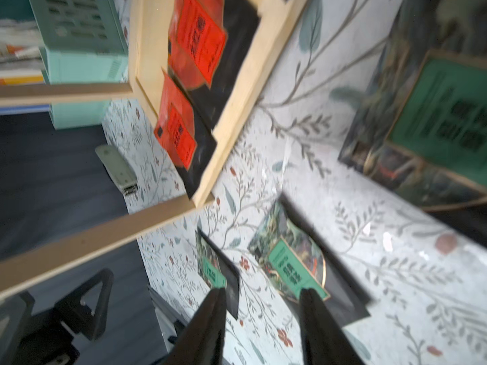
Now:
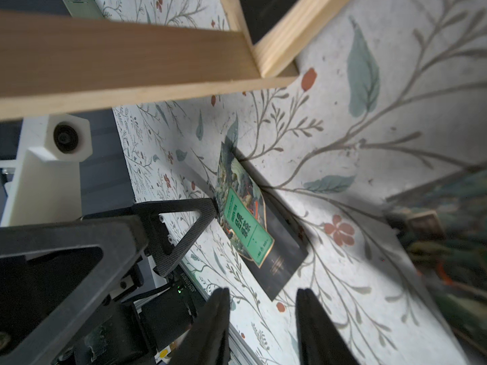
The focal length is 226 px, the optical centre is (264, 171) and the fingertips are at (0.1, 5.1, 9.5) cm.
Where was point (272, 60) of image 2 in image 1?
[200, 197]
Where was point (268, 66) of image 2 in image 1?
[198, 201]
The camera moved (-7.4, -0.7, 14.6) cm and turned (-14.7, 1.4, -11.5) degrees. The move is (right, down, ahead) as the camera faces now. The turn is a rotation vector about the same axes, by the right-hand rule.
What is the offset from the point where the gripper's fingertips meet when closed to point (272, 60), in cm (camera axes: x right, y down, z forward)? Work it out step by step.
Same point in image 1: (200, 197)
Lens distortion: small
With the camera's turn undone = (200, 197) rotated by (14.7, -1.4, 11.5) degrees = (195, 125)
Disparity in x = 195 - 272 = -77 px
Pixels from centre = 195 - 264 = -69 px
Depth = (focal length * move right - pixels from centre * move ahead) / disparity = (226 * (-7.4) - (-69) * 14.6) / (-77) = (-1672.4 - (-1007.4)) / (-77) = -665 / (-77) = 8.6 cm
Right of the camera: about 0.3 cm
Down from the camera: about -3.9 cm
Offset = (right, down, depth) - fingertips = (0.3, -3.9, 8.6) - (0.1, 5.1, 9.5) = (0.2, -9.0, -0.9) cm
Between the fingers? no
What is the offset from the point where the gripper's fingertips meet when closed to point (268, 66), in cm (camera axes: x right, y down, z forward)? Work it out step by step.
Same point in image 1: (198, 201)
Lens distortion: small
With the camera's turn undone = (198, 201) rotated by (14.7, -1.4, 11.5) degrees = (193, 129)
Disparity in x = 193 - 268 = -75 px
Pixels from centre = 193 - 264 = -71 px
Depth = (focal length * move right - pixels from centre * move ahead) / disparity = (226 * (-7.4) - (-71) * 14.6) / (-75) = (-1672.4 - (-1036.6)) / (-75) = -635.8 / (-75) = 8.5 cm
Right of the camera: about 0.2 cm
Down from the camera: about -3.6 cm
Offset = (right, down, depth) - fingertips = (0.2, -3.6, 8.5) - (0.1, 5.1, 9.5) = (0.1, -8.7, -1.0) cm
Between the fingers? no
